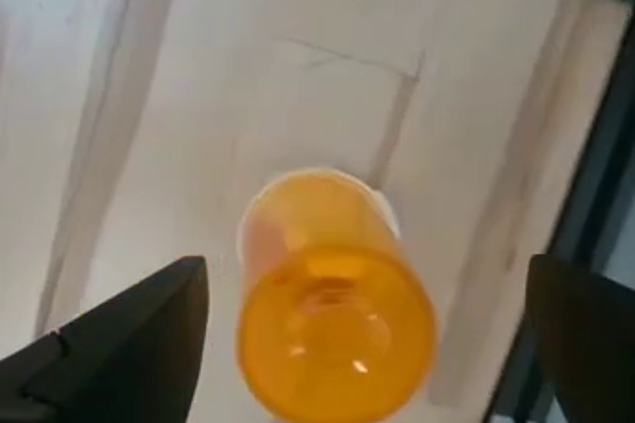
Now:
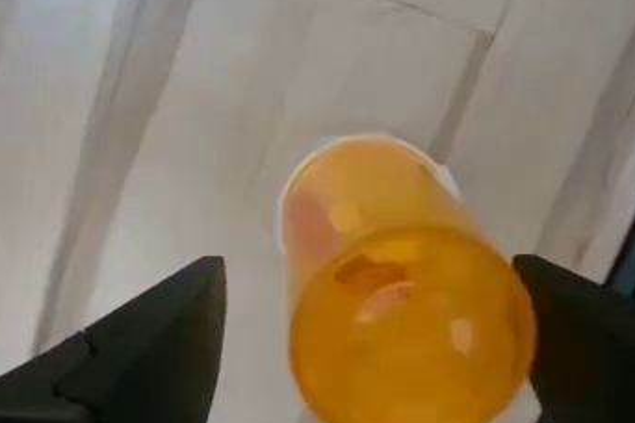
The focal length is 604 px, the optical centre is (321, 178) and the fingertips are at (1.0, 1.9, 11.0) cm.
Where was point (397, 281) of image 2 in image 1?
[330, 293]
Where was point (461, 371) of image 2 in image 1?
[379, 367]
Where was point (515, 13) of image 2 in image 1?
[432, 59]
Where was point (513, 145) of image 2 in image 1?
[440, 169]
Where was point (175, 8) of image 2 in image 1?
[141, 65]
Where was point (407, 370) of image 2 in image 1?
[336, 362]
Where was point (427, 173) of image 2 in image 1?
[363, 200]
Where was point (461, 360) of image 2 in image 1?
[379, 357]
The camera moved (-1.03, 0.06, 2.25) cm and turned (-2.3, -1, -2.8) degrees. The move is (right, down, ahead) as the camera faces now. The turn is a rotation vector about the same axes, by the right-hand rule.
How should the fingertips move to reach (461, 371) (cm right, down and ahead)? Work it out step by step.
Same point in image 1: (379, 367)
Lens distortion: small
Corrected for the turn = (379, 367) rotated by (2.3, 1, 2.8) degrees = (380, 344)
Shift in x = 380 - 461 = -81 px
Pixels from centre = 380 - 321 = 59 px
Depth = (focal length × move right - pixels from centre × move ahead) / shift = (604 × (-1.03) - 59 × 2.25) / (-81) = (-622.12 - 132.75) / (-81) = -754.87 / (-81) = 9.3 cm
Right of the camera = (x - centre x) × depth / focal length = (461 - 321) × 9.3 / 604 = 2.2 cm
Down from the camera = (y - centre y) × depth / focal length = (371 - 178) × 9.3 / 604 = 3.0 cm
From the fingertips = (right, down, depth) - fingertips = (2.2, 3.0, 9.3) - (1.0, 1.9, 11.0) = (1.2, 1.1, -1.7) cm
Is that point where the fingertips would close? yes
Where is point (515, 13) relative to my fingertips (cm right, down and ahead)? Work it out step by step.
Same point in image 1: (432, 59)
Lens distortion: small
Corrected for the turn = (432, 59) rotated by (2.3, 1, 2.8) degrees = (450, 39)
Shift in x = 450 - 515 = -65 px
Pixels from centre = 450 - 321 = 129 px
Depth = (focal length × move right - pixels from centre × move ahead) / shift = (604 × (-1.03) - 129 × 2.25) / (-65) = (-622.12 - 290.25) / (-65) = -912.37 / (-65) = 14.0 cm
Right of the camera = (x - centre x) × depth / focal length = (515 - 321) × 14.0 / 604 = 4.5 cm
Down from the camera = (y - centre y) × depth / focal length = (13 - 178) × 14.0 / 604 = -3.8 cm
From the fingertips = (right, down, depth) - fingertips = (4.5, -3.8, 14.0) - (1.0, 1.9, 11.0) = (3.5, -5.7, 3.0) cm
Is that point where the fingertips would close? no
